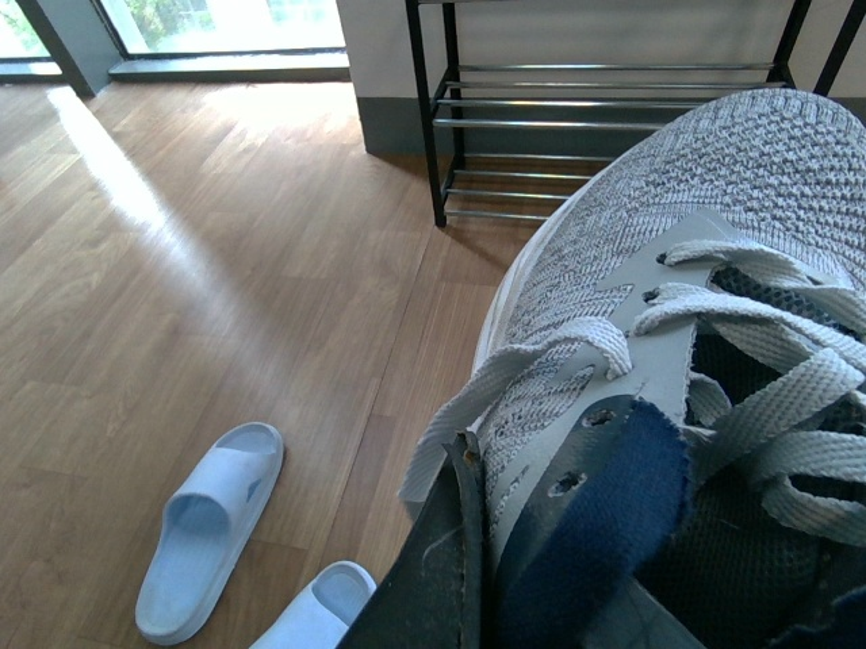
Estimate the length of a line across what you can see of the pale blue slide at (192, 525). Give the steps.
True size ≈ 10.1 cm
Edges: (164, 511), (241, 549)
Apparent size = √((241 − 164)² + (549 − 511)²) = 86 px
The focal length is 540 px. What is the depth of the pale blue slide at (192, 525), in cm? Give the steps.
Distance from the camera = focal length × true size / apparent size = 540 × 10.1 / 86 = 63.4 cm
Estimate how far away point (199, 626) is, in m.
0.55
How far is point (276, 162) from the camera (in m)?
1.13
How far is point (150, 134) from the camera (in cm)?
128.3
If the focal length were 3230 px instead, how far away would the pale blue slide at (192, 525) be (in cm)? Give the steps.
Distance from the camera = focal length × true size / apparent size = 3230 × 10.1 / 86 = 379.3 cm
